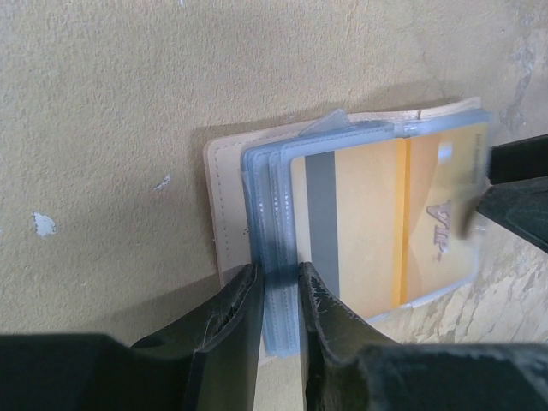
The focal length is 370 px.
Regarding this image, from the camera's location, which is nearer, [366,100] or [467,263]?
[366,100]

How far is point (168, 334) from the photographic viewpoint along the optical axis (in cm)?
7.8

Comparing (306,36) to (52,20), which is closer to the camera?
(52,20)

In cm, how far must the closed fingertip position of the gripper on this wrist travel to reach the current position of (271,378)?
6.4

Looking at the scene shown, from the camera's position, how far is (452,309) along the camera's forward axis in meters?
0.252

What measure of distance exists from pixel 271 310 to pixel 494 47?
0.198 metres

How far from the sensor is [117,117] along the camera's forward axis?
0.382 feet

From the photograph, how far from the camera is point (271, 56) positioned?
13.8 cm

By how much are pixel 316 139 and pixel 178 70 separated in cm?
5.6

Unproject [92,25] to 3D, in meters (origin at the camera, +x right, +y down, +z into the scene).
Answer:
(-0.051, -0.051, 0.108)

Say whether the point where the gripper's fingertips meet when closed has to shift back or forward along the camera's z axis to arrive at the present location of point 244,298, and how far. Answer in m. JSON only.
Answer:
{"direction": "back", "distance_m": 0.046}

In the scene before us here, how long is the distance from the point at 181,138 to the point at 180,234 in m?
0.034

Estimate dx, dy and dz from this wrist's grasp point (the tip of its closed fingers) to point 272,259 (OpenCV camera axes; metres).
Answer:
(-0.003, -0.005, 0.000)

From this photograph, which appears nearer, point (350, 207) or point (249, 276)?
point (249, 276)

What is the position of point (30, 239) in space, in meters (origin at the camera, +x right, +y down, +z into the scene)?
(-0.071, 0.010, 0.112)

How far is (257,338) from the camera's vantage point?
12.8cm

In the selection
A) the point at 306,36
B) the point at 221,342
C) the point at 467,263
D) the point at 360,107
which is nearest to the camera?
the point at 221,342

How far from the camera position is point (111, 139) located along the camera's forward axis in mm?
117

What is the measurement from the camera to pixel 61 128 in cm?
10.9

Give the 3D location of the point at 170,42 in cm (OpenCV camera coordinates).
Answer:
(-3.3, -5.2, 11.9)

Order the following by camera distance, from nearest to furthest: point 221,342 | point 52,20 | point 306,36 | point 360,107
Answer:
point 221,342 < point 52,20 < point 306,36 < point 360,107

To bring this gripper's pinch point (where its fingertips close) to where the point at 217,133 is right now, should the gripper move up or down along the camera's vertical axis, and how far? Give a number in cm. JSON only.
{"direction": "up", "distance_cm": 5.2}

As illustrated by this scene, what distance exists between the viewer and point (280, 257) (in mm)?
149

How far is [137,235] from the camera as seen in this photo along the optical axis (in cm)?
12.8

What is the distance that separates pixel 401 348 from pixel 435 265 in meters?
0.186

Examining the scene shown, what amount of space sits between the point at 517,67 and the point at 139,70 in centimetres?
23.3

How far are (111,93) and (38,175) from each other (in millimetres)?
31
